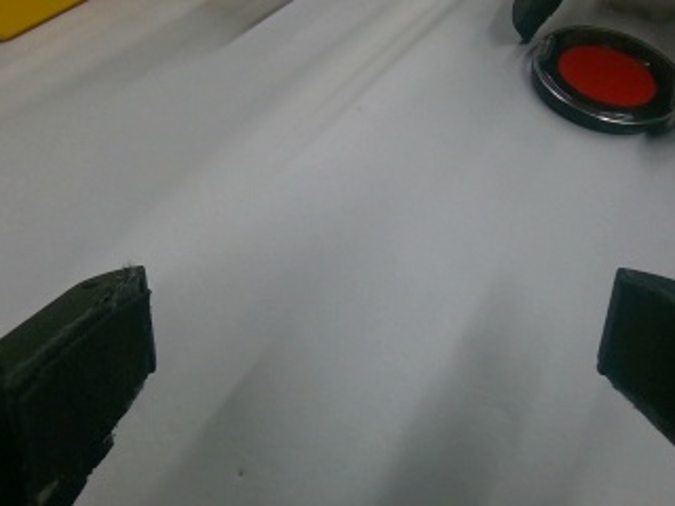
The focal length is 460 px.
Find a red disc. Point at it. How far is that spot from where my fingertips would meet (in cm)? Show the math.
Where the fingertips would meet: pixel (374, 283), depth ≈ 11.4 cm
Red disc: pixel (604, 72), depth ≈ 19.1 cm
Forward = object depth - fingertip depth = 19.1 - 11.4 = 7.7 cm
Right of the fingertips ≈ 10.3 cm
Down from the fingertips ≈ -8.3 cm
Straight-line distance = √(forward² + right² + down²) = √(7.7² + 10.3² + (-8.3)²) = 15.3 cm
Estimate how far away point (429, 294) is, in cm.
14.1
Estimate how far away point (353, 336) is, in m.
0.133
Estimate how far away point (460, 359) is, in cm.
13.1
